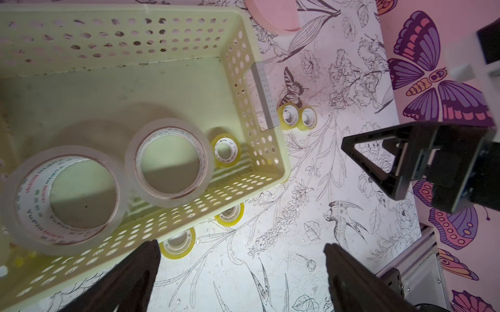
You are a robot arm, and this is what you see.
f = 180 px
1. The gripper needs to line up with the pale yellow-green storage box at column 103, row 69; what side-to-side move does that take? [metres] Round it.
0.18 m to the left to line up with the pale yellow-green storage box at column 103, row 69.
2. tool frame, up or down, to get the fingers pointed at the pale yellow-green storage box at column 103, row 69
To aim directly at the pale yellow-green storage box at column 103, row 69, the end effector must shift, in its own frame, up.
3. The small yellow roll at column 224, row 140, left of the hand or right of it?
Should be left.
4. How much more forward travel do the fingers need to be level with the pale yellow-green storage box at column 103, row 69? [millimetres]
Around 184 mm forward.
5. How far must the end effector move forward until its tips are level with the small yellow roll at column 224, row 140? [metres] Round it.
The small yellow roll at column 224, row 140: 0.19 m.
